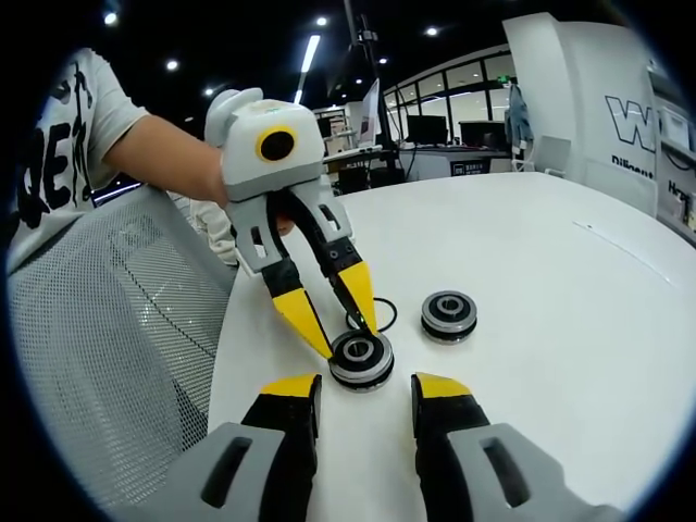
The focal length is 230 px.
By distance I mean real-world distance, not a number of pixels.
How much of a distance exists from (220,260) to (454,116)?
14.334 ft

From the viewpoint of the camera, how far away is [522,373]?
11.3 centimetres

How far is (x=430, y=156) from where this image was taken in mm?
2002

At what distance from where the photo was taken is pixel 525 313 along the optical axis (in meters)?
0.156

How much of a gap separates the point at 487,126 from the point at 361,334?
324.2 cm

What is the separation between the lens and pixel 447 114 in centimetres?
328.2

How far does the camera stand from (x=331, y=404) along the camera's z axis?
4.96 inches

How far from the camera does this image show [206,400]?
0.460 ft

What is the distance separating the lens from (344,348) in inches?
5.54

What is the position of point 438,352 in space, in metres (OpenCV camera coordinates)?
(0.056, 0.059, 0.147)

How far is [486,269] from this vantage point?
22.1 cm

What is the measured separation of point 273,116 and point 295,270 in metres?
0.099

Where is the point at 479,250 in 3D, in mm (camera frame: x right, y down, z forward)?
(149, -22, 257)

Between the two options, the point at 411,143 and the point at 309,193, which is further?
the point at 411,143

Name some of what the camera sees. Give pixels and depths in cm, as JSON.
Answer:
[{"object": "wheel", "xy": [361, 360], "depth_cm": 13.1}]

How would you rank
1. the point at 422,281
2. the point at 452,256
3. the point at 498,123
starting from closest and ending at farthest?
the point at 422,281
the point at 452,256
the point at 498,123

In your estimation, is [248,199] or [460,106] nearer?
[248,199]

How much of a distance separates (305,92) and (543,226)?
4906mm
